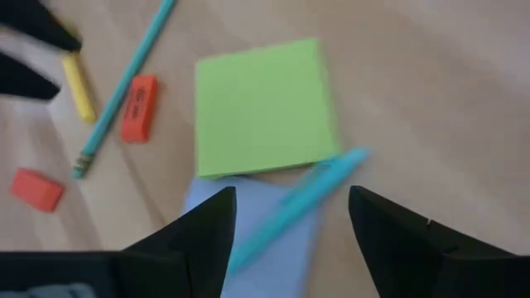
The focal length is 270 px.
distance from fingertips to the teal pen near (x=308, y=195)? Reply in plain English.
About 3.0cm.
